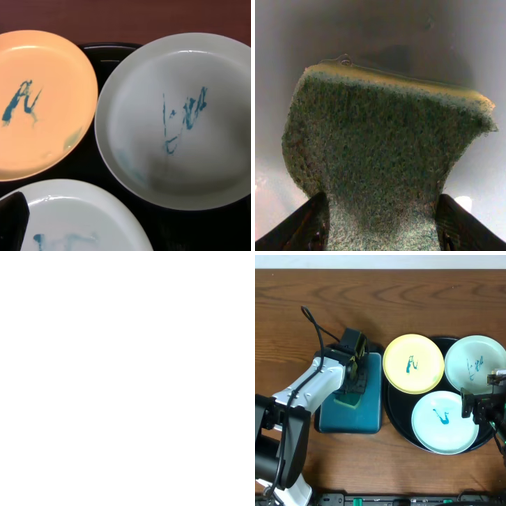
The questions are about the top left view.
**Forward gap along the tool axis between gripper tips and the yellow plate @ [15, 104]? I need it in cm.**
about 17.3 centimeters

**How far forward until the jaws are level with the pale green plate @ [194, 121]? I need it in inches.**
about 5.3 inches

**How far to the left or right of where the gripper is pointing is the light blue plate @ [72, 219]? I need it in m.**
0.055 meters to the left

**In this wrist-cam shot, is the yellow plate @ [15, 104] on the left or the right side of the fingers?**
left

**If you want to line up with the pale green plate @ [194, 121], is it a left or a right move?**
right

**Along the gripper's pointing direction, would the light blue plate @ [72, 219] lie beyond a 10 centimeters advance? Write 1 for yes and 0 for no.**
0

